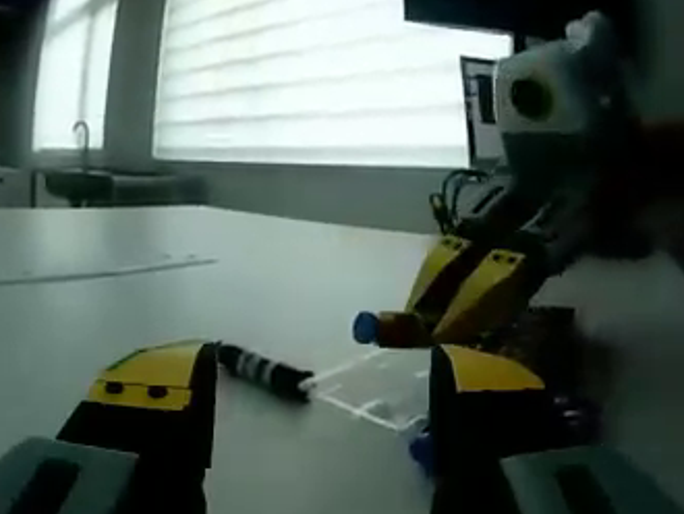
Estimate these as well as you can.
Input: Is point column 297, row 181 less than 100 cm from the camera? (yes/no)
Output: No
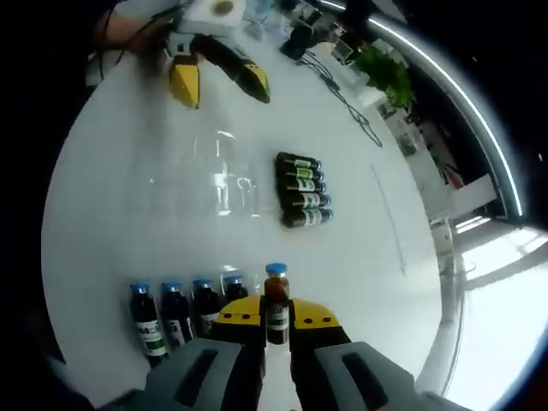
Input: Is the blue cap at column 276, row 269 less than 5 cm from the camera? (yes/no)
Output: No
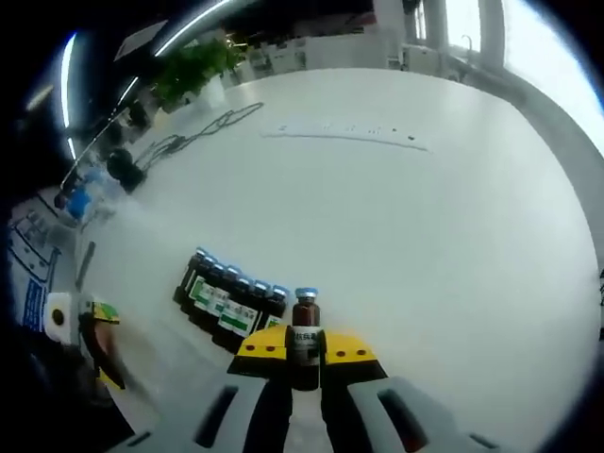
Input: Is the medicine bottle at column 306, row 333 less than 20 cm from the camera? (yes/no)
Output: Yes
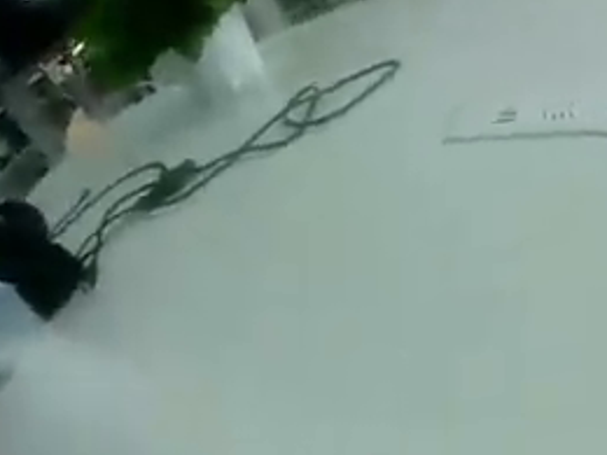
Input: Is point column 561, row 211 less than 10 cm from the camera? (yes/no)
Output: No
